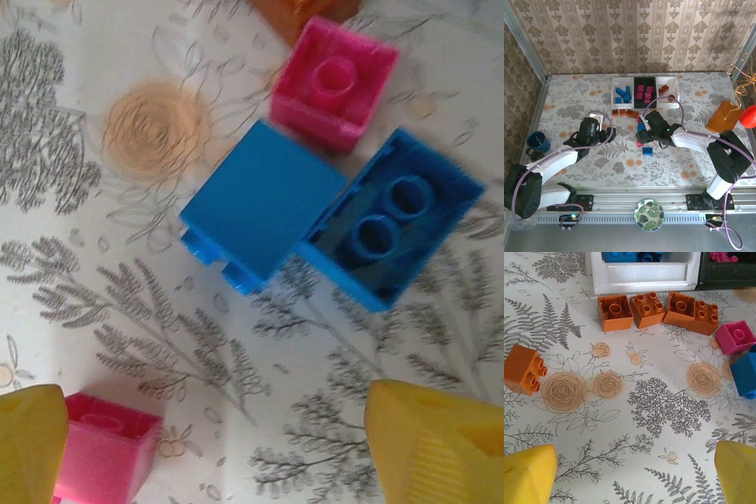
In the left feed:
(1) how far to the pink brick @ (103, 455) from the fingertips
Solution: Approximately 4.2 centimeters
